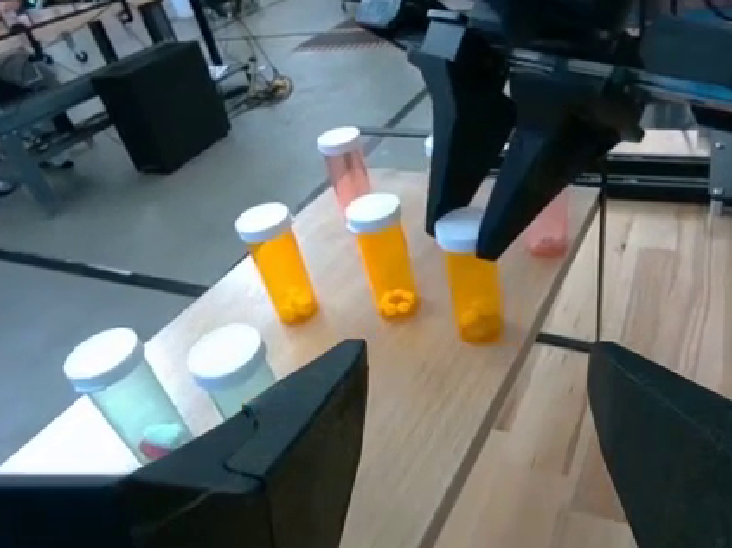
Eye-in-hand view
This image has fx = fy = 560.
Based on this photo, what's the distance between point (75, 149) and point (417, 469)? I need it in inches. Somewhere around 165.8 in.
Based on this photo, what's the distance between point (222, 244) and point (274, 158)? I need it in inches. Somewhere around 33.5 in.
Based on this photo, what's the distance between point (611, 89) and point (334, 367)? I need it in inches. Somewhere around 6.6 in.
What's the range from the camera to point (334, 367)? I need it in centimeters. 9.2 cm.
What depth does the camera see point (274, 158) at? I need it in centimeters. Around 318.3 cm.
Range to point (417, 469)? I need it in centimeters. Point (417, 469) sits about 21.6 cm away.
